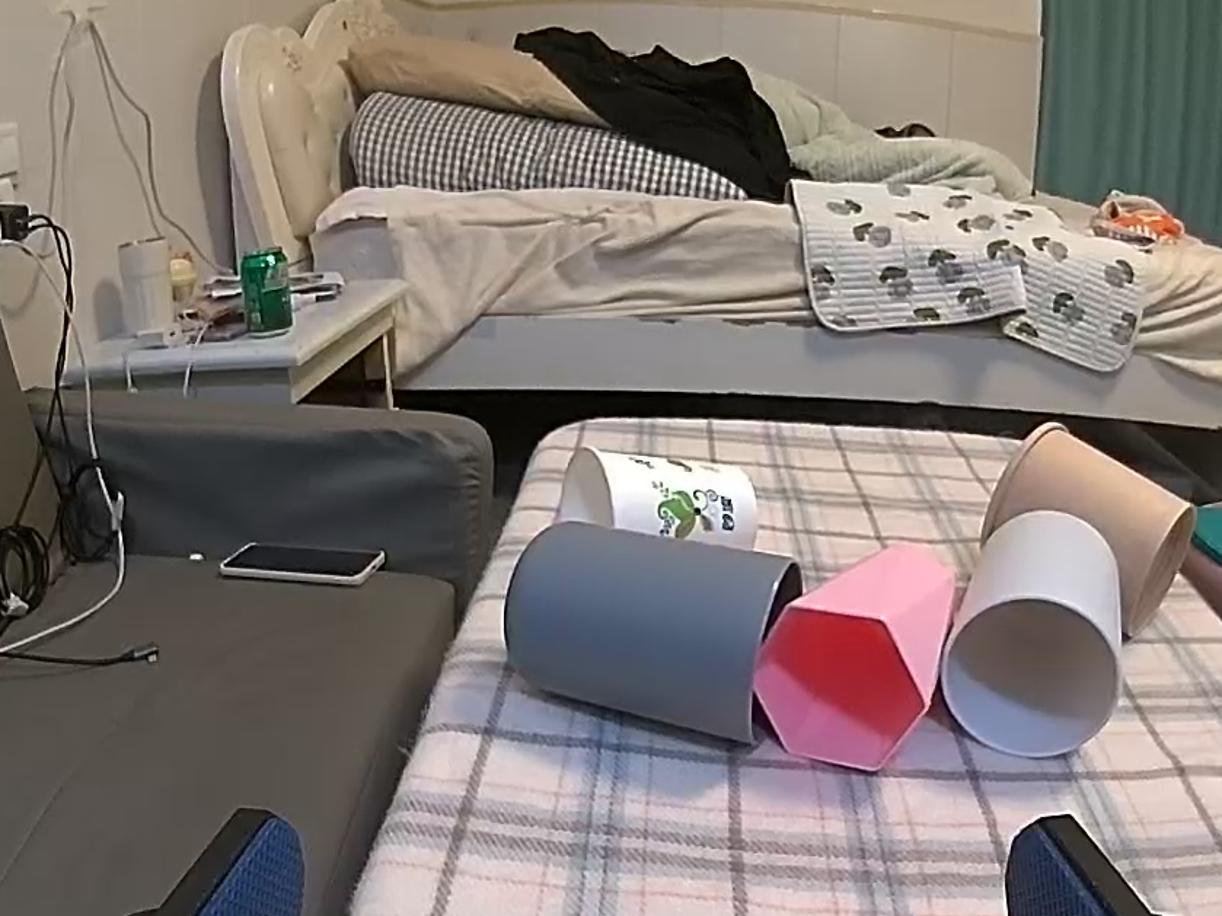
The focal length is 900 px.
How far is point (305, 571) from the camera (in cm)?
85.0
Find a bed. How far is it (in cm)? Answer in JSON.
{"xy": [759, 257], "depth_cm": 150.2}
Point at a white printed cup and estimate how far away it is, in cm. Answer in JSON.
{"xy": [661, 497], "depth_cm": 40.9}
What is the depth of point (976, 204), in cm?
153.3
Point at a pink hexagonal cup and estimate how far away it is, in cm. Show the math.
Pixel: (860, 660)
Edges: (771, 631), (939, 669)
Size in pixels = sqrt((939 - 771)**2 + (669 - 631)**2) = 172 px
Real size ~ 6.2 cm
Depth = focal length * real size / size in pixels = 900 * 6.2 / 172 = 32.4 cm
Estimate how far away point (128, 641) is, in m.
0.731
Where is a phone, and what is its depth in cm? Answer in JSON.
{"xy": [300, 564], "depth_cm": 85.9}
